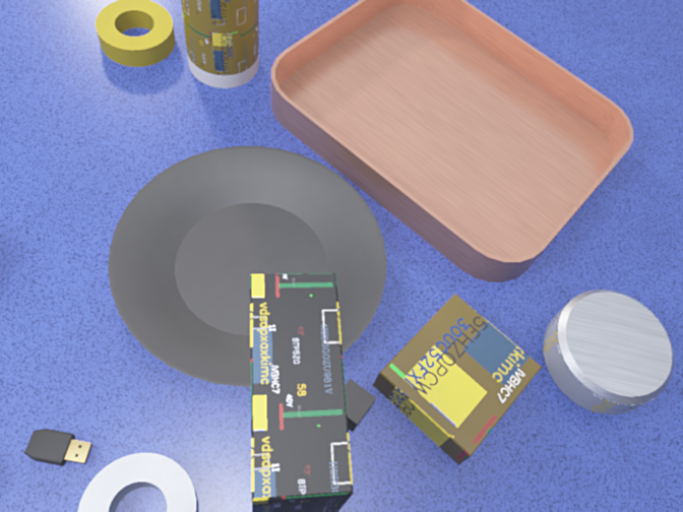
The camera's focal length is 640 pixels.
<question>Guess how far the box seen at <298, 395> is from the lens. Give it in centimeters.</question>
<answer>24.5</answer>
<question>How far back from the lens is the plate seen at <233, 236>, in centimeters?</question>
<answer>47.6</answer>
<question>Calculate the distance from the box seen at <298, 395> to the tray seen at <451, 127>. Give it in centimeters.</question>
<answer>36.9</answer>
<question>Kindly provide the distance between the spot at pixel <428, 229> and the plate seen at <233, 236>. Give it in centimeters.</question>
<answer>14.6</answer>
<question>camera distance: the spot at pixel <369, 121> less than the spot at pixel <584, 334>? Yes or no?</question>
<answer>no</answer>
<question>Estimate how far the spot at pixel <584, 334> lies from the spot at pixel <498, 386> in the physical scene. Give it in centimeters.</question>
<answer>7.4</answer>
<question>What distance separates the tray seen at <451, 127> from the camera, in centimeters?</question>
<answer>55.4</answer>
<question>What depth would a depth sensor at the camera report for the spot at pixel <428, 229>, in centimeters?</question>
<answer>48.5</answer>
